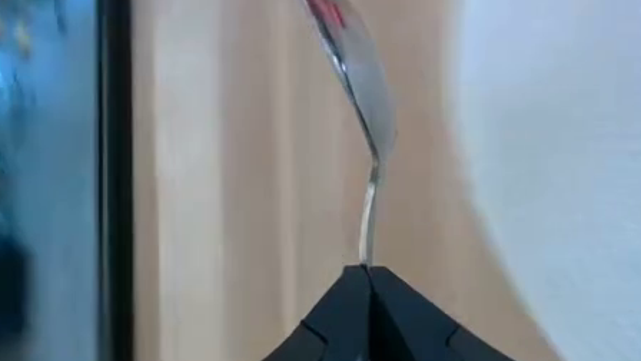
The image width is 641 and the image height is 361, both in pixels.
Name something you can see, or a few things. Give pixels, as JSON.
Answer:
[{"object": "spoon", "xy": [354, 69]}]

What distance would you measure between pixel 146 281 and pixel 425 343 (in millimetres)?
317

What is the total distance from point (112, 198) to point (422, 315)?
32.8 cm

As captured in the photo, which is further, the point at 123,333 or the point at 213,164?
the point at 123,333

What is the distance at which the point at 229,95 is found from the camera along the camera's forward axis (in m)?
0.30

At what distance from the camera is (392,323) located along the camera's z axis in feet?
0.25

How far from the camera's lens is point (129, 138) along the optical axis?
1.176 ft

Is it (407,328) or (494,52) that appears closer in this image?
(407,328)

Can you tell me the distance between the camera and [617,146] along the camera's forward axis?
0.17 meters

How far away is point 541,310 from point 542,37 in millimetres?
108

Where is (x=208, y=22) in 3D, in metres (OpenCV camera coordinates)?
(-0.075, -0.105, 0.317)

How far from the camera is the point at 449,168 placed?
0.21 m

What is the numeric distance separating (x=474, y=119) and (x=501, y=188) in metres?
0.03

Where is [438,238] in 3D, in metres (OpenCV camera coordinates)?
(0.053, 0.026, 0.208)

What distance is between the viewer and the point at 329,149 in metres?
0.25

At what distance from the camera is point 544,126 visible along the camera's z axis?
0.604ft

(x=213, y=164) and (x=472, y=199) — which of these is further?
(x=213, y=164)

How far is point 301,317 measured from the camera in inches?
10.03
